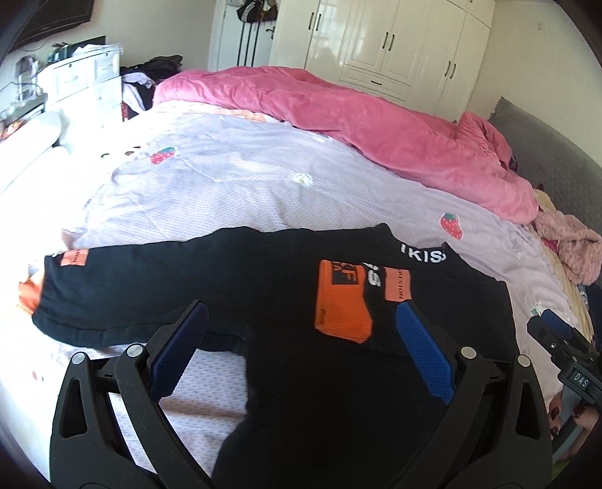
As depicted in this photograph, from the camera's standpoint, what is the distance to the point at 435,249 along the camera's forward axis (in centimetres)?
32.1

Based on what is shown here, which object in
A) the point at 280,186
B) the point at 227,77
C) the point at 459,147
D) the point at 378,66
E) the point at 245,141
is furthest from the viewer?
the point at 378,66

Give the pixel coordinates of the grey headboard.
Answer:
(546,158)

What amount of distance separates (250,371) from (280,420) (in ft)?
0.149

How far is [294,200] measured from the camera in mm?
347

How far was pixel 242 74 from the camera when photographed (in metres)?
0.941

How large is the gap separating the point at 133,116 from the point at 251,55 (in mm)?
2143

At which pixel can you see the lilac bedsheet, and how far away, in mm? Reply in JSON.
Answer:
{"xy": [233, 188], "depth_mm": 334}

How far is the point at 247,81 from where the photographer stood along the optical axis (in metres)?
0.658

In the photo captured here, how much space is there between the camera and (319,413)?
0.468 ft

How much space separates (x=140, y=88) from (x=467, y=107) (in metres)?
3.329

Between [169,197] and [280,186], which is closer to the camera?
[169,197]

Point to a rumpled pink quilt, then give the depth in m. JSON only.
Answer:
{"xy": [376, 124], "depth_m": 0.512}

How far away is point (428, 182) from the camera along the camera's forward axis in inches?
18.87

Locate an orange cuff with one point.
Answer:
(30,297)

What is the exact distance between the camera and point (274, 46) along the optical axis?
182.9cm

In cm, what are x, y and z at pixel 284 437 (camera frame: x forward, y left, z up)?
(12.3, 1.2, -14.5)

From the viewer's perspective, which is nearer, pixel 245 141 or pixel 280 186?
pixel 280 186

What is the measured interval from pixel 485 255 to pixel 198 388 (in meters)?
0.520

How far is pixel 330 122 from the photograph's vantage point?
1.825 ft

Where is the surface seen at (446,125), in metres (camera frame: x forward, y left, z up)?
(1.037, -0.850, 0.671)
